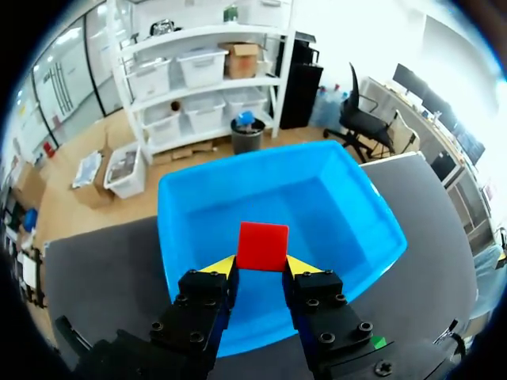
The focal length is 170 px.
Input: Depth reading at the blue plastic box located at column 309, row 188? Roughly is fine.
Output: In camera coordinates, the blue plastic box located at column 309, row 188 has a depth of 245 millimetres.
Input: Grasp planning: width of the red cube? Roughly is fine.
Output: The red cube is approximately 35 millimetres in width.
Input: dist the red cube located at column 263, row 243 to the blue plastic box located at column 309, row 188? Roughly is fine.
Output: A string stretched from the red cube located at column 263, row 243 to the blue plastic box located at column 309, row 188 would measure 155 millimetres.
